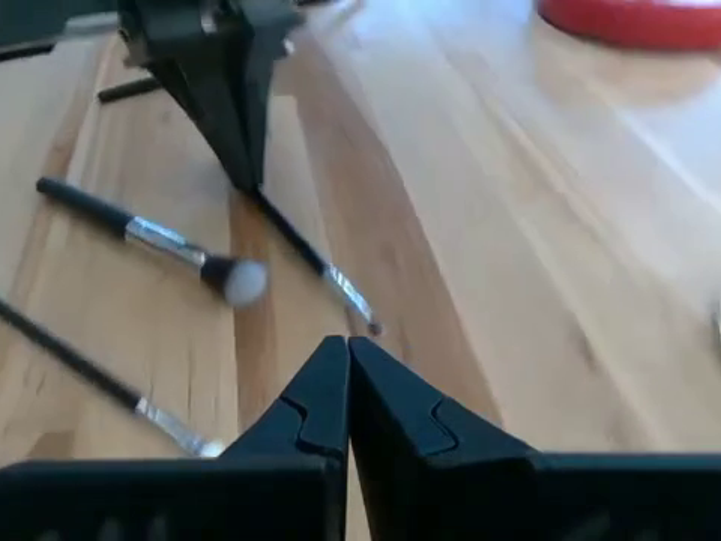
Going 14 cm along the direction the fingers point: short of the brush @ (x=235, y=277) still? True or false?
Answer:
false
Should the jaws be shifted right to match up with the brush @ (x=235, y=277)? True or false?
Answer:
false
